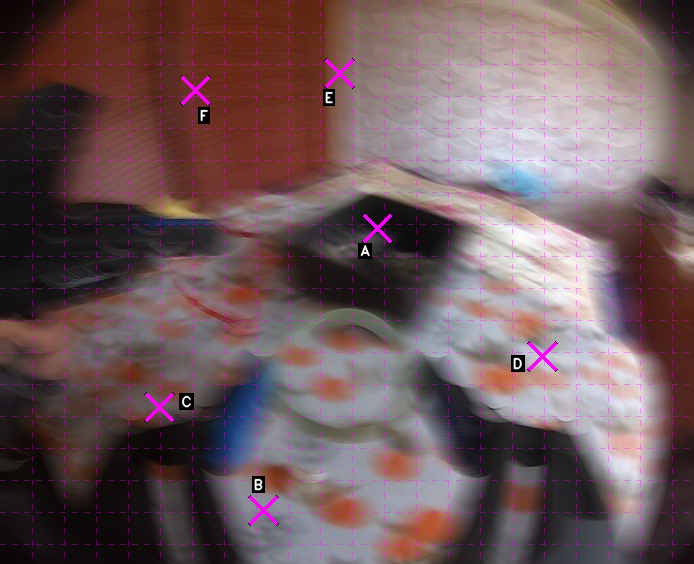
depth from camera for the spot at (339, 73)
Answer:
approximately 165.7 centimeters
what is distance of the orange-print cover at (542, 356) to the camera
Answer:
approximately 18.6 centimeters
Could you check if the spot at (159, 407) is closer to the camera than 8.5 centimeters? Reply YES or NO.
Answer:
NO
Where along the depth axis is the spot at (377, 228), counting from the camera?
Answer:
approximately 29.6 centimeters
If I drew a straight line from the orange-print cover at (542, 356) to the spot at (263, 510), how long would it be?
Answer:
approximately 24.7 centimeters
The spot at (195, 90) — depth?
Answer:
approximately 58.2 centimeters
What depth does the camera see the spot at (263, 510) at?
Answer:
approximately 11.5 centimeters
